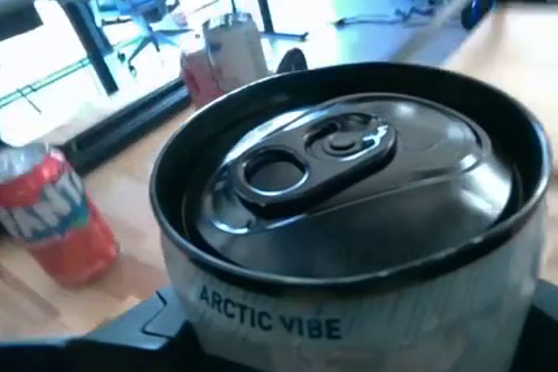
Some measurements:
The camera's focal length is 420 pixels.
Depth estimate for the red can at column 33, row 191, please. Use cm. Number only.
31.7
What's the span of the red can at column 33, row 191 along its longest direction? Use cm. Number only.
12.8
